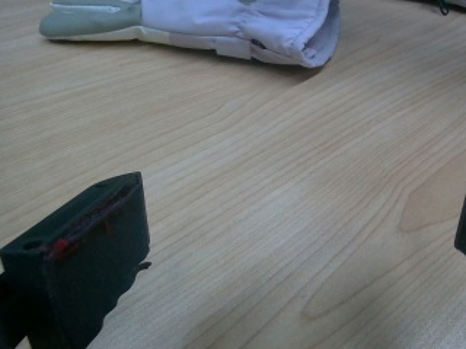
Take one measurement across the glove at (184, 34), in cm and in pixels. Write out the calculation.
Physical size ~ 24.6 cm
Edge pixels: (41, 34), (338, 34)
Size in the image = 338 - 41 = 297 px
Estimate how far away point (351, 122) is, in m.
0.194
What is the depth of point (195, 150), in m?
0.177
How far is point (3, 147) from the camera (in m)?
0.178
